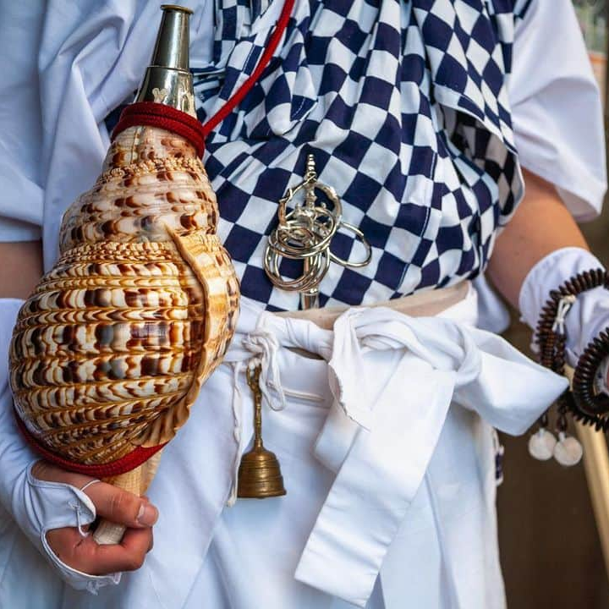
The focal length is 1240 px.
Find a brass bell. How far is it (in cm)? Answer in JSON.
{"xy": [258, 457], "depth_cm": 96.8}
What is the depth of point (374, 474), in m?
0.964
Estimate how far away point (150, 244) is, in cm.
84.1
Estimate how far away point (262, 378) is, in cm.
97.8
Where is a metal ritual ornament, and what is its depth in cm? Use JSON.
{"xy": [308, 237], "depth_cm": 100.0}
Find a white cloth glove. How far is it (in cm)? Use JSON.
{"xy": [7, 438], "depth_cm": 94.4}
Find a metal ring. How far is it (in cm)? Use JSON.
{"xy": [303, 236], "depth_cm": 100.0}
